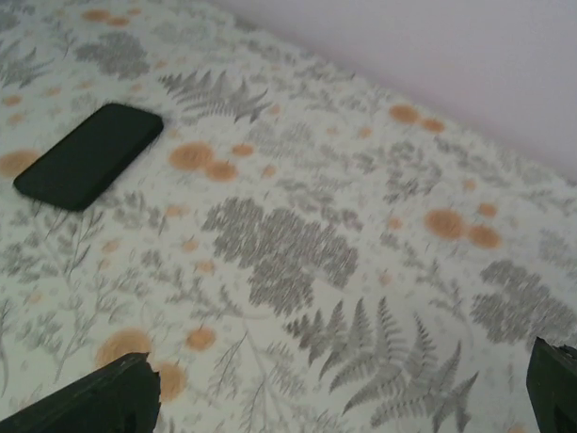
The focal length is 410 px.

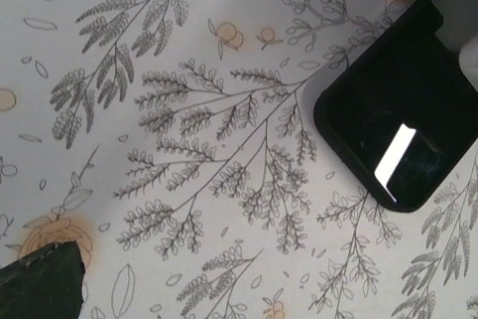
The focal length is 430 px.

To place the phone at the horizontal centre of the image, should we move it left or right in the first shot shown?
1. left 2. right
2
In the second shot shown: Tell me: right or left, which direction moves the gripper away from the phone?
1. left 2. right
1
